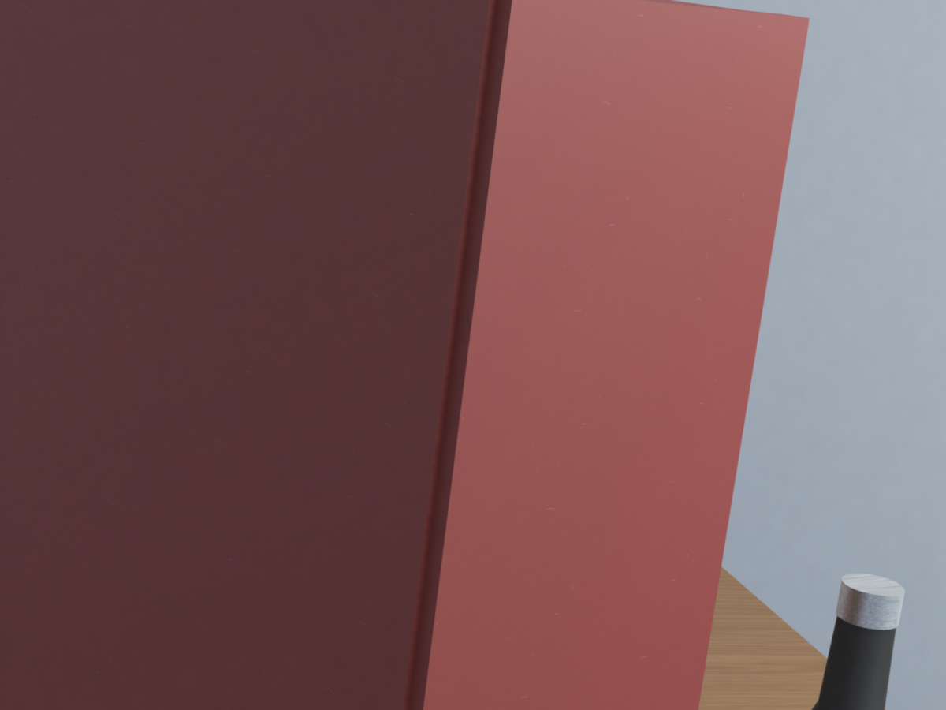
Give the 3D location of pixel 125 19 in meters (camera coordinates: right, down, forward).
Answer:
(-0.135, -0.131, 0.711)

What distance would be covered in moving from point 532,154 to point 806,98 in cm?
299.0

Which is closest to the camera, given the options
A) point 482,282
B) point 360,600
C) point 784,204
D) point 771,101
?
point 482,282

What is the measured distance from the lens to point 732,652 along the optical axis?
5.261ft

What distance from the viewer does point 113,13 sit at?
0.72 m

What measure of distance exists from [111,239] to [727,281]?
24.5cm

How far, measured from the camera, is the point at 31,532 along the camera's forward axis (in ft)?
2.57

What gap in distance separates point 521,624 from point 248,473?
0.12 meters

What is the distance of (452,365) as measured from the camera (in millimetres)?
613

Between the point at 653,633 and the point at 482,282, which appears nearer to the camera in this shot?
the point at 482,282

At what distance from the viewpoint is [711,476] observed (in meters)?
0.74

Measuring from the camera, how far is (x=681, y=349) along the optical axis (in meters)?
0.70

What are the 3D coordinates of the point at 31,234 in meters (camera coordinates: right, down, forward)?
(-0.185, -0.050, 0.765)

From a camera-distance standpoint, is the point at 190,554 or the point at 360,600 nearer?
the point at 360,600

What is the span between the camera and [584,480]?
26.52 inches

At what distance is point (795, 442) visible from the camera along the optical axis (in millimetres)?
3596

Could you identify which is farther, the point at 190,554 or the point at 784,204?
the point at 784,204

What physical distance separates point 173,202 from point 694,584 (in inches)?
10.26

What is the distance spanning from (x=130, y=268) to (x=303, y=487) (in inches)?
4.92

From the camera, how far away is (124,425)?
0.73 m

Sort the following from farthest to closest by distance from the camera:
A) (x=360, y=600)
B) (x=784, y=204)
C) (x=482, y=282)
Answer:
(x=784, y=204) > (x=360, y=600) > (x=482, y=282)

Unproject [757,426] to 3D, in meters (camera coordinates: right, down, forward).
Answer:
(0.568, 0.142, 3.639)

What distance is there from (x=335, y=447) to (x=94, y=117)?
0.598ft
